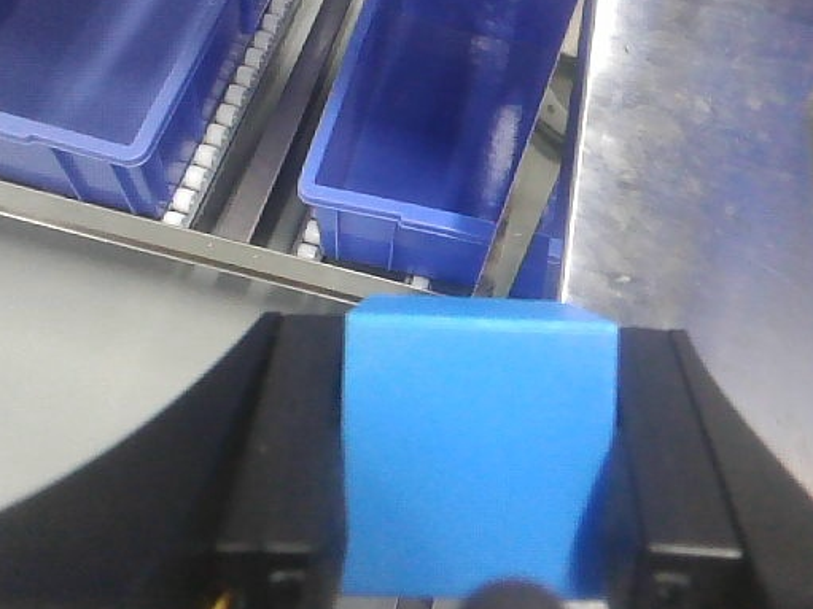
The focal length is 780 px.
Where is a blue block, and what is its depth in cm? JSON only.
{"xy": [479, 403], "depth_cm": 9.8}
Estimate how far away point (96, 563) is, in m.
0.061
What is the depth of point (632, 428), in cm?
9.4
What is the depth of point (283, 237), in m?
0.986
